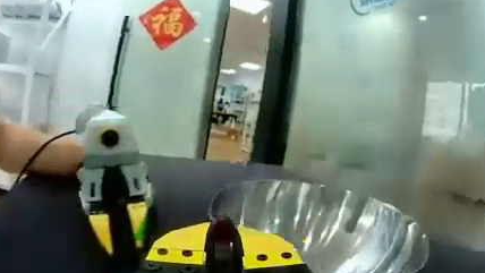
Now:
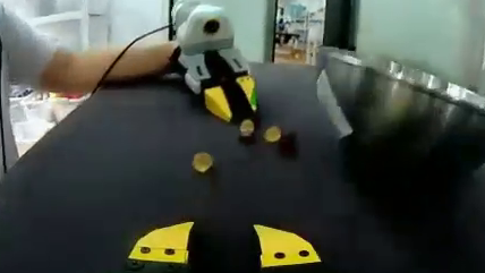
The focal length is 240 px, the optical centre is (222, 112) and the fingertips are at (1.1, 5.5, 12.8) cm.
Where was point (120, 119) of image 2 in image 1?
[36, 224]
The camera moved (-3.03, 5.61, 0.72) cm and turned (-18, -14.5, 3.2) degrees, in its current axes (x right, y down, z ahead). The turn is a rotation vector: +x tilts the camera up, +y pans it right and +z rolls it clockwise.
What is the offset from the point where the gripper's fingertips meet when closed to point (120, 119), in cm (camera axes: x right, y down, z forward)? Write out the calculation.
Match in image 1: (36, 224)
Lens distortion: too large to triangulate
Depth ≈ 26.2 cm
Right of the camera ≈ -11.9 cm
Down from the camera ≈ 0.8 cm
From the fingertips = (right, down, depth) − fingertips = (-11.9, 0.8, 26.2) − (1.1, 5.5, 12.8) = (-13.0, -4.7, 13.4) cm
Would the fingertips close on that exact spot? no
